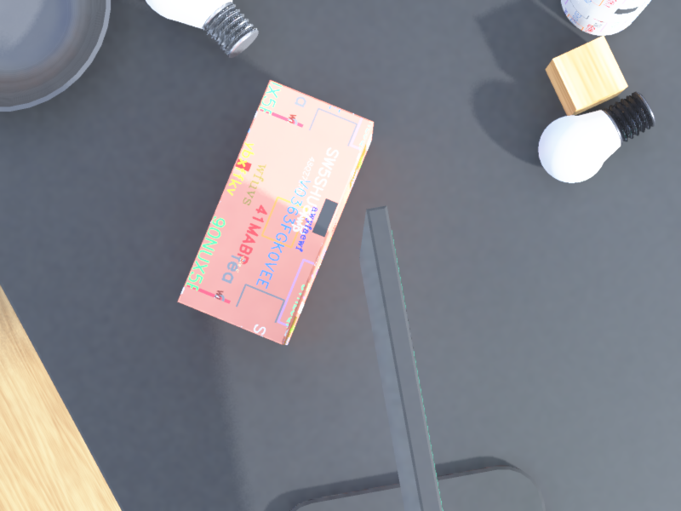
Question: Estimate the distance from the camera to the bulb at <592, 138>. Give it in centimeters.
Answer: 92

Question: Please determine how far apart the box at <277, 213> and the cube at <586, 77> are. Give it in centimeters.
Answer: 21

Question: Is the cube at <586, 77> out past 40 centimeters from the camera?
Answer: yep

Question: Using depth, how far is the bulb at <592, 138> from pixel <284, 490> (centimeters)?
Answer: 29

Question: Tell me how far it is between pixel <643, 111> and pixel <680, 229>. Give it in centimeters.
Answer: 8

Question: From where this photo was taken, how far away is the box at <277, 213> (centimeters)?
Answer: 88

